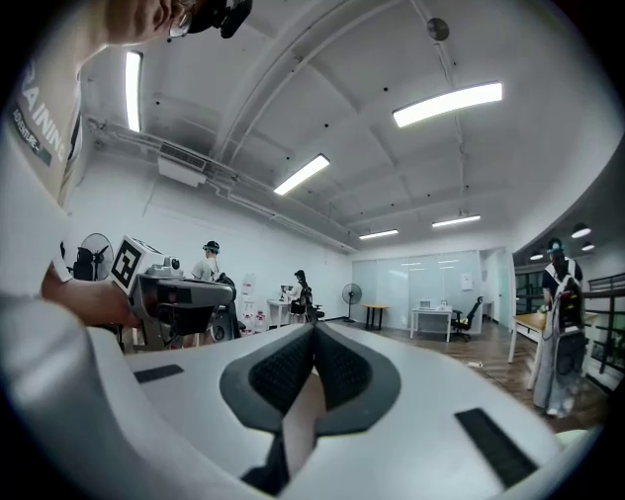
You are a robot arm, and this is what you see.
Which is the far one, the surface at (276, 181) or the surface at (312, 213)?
surface at (312, 213)
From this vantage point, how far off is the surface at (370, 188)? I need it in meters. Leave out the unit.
3.51
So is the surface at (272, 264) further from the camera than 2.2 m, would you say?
Yes
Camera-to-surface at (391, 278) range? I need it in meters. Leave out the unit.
4.69
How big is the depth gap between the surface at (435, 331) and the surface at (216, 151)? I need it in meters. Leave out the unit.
0.91
